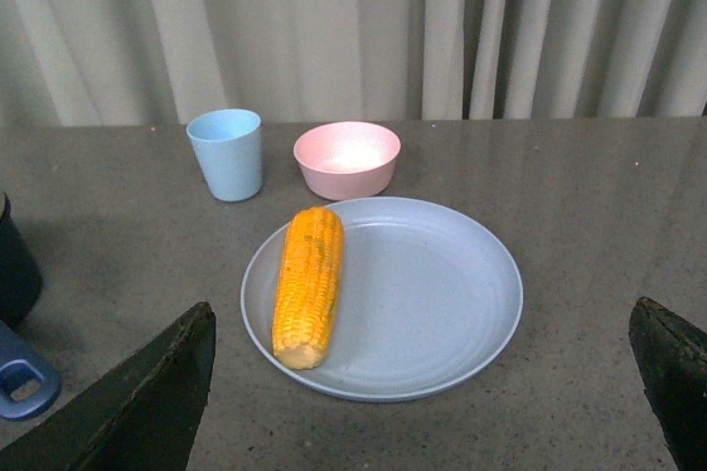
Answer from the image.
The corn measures 4.6cm across.
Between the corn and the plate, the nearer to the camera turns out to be the corn.
